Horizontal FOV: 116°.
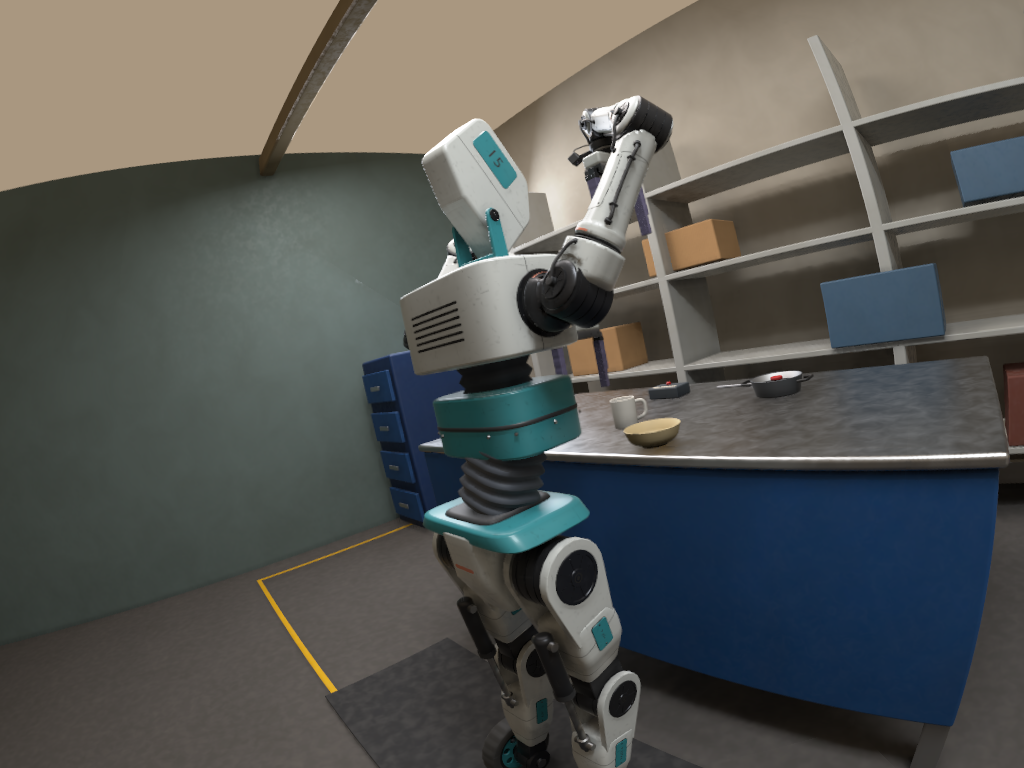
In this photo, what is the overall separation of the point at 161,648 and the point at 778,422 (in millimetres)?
3097

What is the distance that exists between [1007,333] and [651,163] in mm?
2070

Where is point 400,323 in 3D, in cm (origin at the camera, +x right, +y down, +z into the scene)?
(-93.7, -50.8, 415.7)

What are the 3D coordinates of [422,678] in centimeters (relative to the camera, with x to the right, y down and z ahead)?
(-34.6, 113.7, 170.4)

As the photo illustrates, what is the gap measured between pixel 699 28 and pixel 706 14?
0.367 feet

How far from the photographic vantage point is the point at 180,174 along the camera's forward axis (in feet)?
9.95

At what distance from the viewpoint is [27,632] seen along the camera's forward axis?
2.04 metres

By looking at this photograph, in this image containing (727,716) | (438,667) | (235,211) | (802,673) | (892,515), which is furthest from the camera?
(235,211)

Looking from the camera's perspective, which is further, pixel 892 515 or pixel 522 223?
pixel 522 223

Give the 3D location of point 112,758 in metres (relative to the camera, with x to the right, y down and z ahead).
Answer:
(-1.551, 1.454, 1.127)

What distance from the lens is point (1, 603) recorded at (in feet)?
6.42

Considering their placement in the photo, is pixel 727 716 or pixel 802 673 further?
pixel 727 716

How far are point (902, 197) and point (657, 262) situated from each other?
143.5cm

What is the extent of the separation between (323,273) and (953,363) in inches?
156.29

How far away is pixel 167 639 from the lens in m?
2.17

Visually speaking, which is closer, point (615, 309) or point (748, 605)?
point (748, 605)

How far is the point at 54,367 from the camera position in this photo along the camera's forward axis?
2436 millimetres

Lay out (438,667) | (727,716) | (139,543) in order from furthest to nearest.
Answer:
(139,543) > (438,667) > (727,716)

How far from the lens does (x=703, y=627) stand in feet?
3.73

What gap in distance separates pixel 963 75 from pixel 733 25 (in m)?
1.42

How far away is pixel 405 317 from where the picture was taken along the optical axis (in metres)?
0.98

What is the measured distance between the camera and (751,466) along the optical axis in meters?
0.96

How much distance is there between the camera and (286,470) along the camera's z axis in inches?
136.70
